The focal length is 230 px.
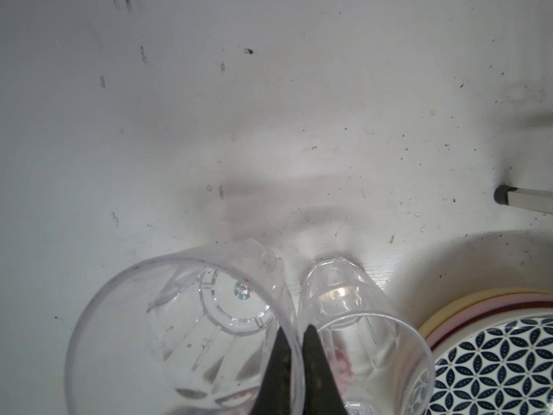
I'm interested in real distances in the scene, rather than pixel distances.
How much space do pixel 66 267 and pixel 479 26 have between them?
40.5cm

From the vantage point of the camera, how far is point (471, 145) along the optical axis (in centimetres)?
18.4

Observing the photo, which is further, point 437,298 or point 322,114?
point 437,298

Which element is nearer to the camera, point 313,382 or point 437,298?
point 313,382

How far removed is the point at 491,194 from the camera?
0.622 feet

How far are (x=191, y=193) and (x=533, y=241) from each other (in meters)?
0.311

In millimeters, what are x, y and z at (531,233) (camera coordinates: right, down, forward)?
(232, 23, 193)

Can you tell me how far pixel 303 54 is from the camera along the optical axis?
0.601 feet

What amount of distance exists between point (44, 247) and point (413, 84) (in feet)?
1.156

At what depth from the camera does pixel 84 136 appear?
21.1cm

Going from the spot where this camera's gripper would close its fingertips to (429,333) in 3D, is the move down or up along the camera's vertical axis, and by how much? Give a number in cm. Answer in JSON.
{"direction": "down", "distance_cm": 5.0}

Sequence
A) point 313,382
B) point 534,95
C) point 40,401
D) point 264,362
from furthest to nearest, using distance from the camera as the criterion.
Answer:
1. point 40,401
2. point 534,95
3. point 264,362
4. point 313,382

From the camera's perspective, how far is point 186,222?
0.218 meters

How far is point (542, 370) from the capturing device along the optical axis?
0.193 meters

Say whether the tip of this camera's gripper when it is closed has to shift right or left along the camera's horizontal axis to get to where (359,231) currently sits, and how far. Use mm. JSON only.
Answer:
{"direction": "right", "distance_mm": 68}

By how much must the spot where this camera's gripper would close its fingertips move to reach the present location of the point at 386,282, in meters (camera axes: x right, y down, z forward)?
(0.097, 0.017, 0.118)

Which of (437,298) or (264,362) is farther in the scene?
(437,298)

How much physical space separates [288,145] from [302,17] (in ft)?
0.301

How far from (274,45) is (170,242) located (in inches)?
7.15

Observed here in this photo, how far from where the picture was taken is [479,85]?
175 millimetres

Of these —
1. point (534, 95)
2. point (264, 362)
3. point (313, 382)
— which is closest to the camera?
point (313, 382)

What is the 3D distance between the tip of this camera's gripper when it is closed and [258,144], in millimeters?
146

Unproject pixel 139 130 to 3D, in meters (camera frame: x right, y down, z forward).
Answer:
(-0.114, -0.061, 0.206)

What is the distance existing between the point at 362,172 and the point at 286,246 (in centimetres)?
9.1

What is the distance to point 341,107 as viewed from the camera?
0.616 feet

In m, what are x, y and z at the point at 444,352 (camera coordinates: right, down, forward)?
(0.127, 0.102, 0.167)

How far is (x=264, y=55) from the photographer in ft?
0.610
